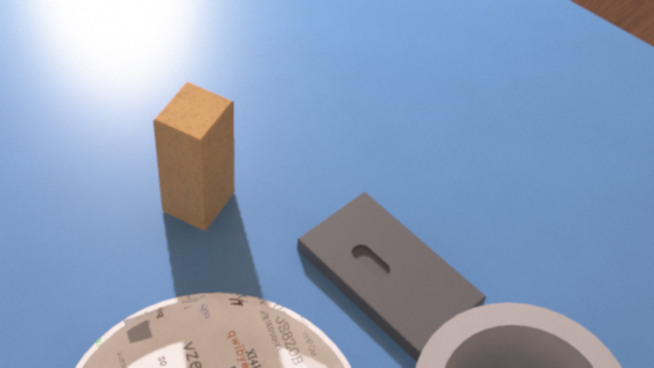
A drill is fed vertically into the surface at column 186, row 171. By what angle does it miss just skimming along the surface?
approx. 0°
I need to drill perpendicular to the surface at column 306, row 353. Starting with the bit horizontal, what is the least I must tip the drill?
approx. 69°
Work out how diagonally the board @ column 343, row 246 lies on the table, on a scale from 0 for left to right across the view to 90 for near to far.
approx. 47°
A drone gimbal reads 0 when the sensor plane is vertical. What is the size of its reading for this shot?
approx. 51°
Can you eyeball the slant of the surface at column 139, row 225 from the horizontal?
approx. 0°
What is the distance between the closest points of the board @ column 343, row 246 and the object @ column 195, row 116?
approx. 2 inches
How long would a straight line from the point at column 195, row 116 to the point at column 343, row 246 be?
approx. 4 inches
